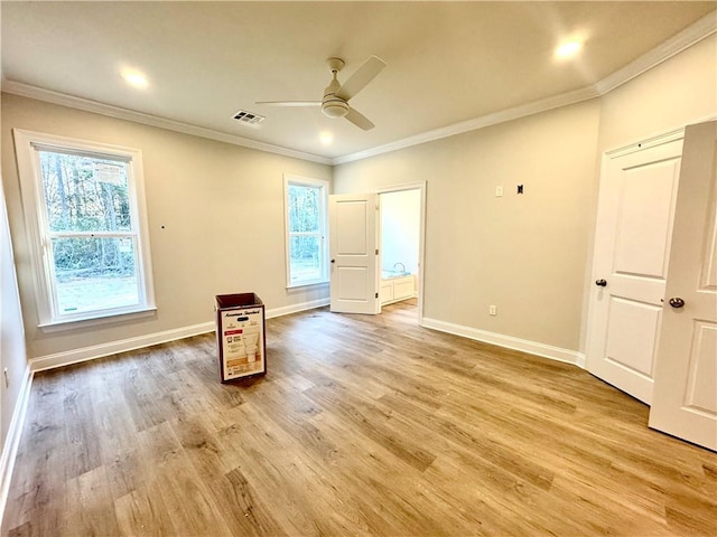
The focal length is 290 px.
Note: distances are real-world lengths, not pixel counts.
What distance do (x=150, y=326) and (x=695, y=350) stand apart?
498cm

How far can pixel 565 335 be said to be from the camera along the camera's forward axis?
3.05m

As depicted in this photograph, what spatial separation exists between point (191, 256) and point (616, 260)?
182 inches

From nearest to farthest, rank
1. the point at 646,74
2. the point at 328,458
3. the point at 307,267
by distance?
1. the point at 328,458
2. the point at 646,74
3. the point at 307,267

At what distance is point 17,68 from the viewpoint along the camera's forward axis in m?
2.36

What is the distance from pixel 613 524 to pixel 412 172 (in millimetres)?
3875

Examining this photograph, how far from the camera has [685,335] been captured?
1.86 meters

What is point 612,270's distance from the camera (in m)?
2.55

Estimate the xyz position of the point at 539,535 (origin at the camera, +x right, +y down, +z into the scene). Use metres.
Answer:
(0.82, 1.20, 1.31)

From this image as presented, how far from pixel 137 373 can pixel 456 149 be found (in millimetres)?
4358

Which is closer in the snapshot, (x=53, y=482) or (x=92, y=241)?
(x=53, y=482)

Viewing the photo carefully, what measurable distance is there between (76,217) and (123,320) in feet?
3.94

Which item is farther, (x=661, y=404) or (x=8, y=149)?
(x=8, y=149)

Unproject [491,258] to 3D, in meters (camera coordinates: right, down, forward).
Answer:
(1.61, -0.12, 3.53)

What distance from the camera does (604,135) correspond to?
2.66 m

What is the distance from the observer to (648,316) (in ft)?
7.52

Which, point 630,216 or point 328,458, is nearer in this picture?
point 328,458

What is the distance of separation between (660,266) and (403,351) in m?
2.33

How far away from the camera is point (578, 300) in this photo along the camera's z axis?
2939mm

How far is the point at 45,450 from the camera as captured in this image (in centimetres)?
183

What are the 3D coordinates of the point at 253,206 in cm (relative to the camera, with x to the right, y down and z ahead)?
(-158, -94, 438)

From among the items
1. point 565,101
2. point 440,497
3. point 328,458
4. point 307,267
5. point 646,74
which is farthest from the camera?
point 307,267

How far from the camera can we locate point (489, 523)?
4.48 feet
